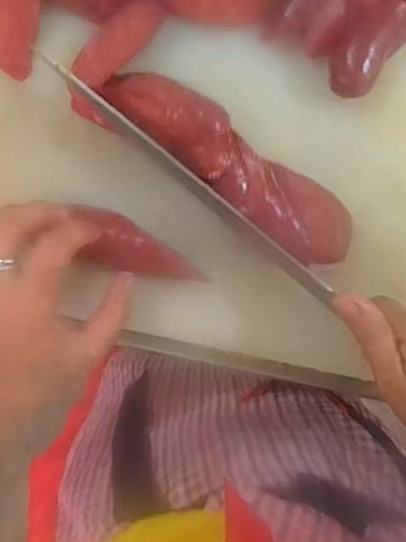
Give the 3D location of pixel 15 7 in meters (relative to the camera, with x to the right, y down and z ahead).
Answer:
(-0.128, -0.180, 0.328)

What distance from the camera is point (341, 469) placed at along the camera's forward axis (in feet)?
1.223

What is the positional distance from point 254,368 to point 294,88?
204mm

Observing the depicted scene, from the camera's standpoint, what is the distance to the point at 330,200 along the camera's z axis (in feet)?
1.189

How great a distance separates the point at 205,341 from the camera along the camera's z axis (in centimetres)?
39.1

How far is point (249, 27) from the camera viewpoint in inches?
14.38

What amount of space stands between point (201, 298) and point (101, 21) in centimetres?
20.8

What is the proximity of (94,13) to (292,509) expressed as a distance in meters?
0.320

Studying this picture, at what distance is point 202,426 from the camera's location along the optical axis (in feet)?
1.429

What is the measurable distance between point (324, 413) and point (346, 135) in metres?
0.205

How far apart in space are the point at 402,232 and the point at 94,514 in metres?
0.293

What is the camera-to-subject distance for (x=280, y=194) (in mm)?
354

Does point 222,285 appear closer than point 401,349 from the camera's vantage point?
No

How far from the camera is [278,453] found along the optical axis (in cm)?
37.7

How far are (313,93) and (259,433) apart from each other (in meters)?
0.240

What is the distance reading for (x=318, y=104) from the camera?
37.7 cm

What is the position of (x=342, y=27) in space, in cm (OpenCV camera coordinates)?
(10.0, -17.7, 36.1)

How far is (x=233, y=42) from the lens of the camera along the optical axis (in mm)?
367

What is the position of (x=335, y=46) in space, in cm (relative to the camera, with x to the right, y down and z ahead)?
(9.6, -16.3, 36.4)
